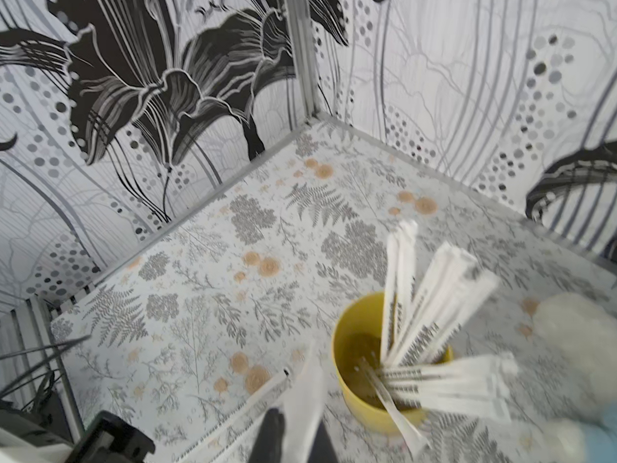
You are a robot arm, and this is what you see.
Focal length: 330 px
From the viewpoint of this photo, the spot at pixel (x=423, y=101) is 63 cm away.
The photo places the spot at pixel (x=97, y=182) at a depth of 61 cm.
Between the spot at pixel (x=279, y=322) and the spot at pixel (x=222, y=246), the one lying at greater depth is the spot at pixel (x=222, y=246).
